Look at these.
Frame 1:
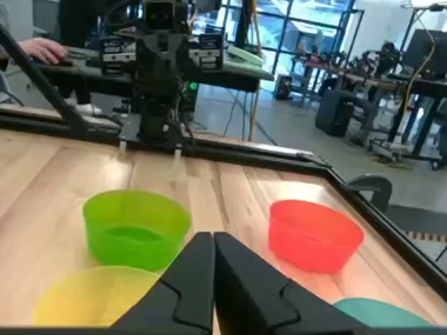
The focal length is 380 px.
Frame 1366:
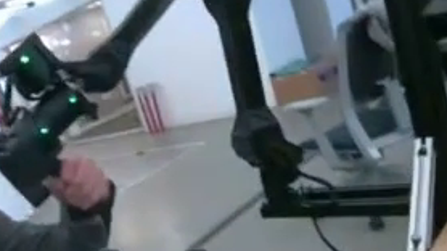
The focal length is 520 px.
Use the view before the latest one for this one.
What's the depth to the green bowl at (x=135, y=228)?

About 46 cm

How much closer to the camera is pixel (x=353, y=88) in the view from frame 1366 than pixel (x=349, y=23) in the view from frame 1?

199 cm

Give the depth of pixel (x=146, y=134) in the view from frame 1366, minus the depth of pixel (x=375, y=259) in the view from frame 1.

472 cm

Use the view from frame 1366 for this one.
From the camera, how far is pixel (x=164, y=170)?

About 465 cm

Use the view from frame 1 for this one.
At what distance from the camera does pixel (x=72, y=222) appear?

About 44 cm

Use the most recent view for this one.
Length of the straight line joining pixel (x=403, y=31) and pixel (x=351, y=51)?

About 212 cm

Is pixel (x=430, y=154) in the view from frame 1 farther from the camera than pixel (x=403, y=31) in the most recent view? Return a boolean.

True

